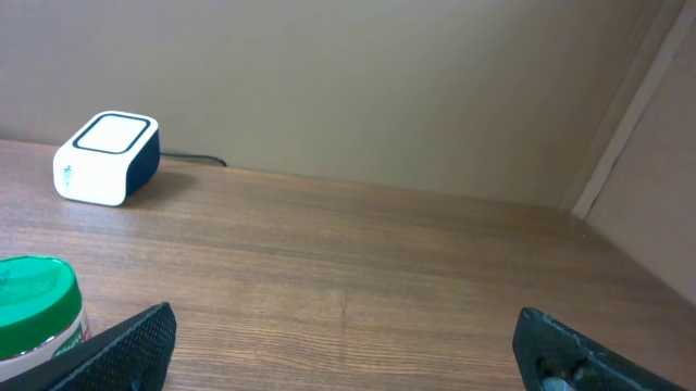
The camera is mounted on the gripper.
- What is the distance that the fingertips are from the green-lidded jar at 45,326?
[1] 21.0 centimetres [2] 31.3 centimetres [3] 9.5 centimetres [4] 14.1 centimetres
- [1] 21.0 centimetres
